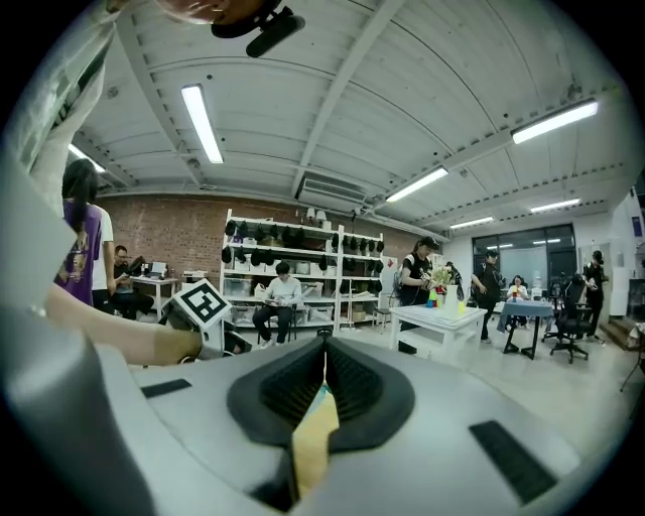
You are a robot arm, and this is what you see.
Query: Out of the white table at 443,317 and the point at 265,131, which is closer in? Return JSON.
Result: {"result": "white table at 443,317"}
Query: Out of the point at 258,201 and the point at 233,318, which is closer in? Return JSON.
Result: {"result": "point at 233,318"}
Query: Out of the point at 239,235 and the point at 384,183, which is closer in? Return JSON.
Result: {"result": "point at 239,235"}
